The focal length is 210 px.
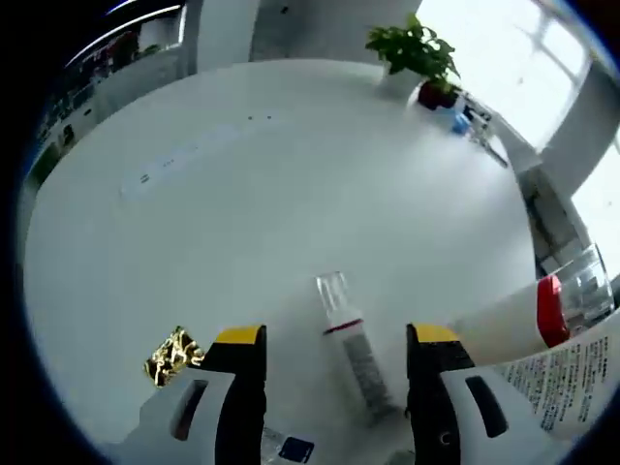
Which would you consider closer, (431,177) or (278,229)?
(278,229)

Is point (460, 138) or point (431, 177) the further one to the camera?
point (460, 138)

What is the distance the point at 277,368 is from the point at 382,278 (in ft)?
0.402

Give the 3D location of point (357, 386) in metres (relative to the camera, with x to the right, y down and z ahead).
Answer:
(0.022, 0.116, 0.131)

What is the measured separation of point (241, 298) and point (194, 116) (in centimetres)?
36.0

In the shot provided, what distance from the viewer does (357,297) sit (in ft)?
0.566

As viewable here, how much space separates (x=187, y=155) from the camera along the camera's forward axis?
219 mm

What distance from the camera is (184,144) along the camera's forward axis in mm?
230

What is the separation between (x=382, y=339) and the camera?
156 millimetres

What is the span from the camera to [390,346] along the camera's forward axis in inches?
6.06

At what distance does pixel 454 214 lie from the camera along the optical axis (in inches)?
10.76

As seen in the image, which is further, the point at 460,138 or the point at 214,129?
the point at 460,138

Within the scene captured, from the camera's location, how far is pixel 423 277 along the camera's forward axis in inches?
7.85

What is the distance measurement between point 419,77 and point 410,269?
737mm

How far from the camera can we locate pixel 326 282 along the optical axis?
175mm

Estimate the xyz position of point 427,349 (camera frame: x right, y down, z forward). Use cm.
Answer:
(4.4, 5.0, 7.6)

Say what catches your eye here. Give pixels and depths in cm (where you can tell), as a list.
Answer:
- white printed tube (572, 372)
- round white table (241, 194): 20.3 cm
- crumpled gold foil scrap (173, 356): 10.6 cm
- red collar (552, 311)
- clear cap (332, 290)

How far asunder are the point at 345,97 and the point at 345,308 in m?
0.504
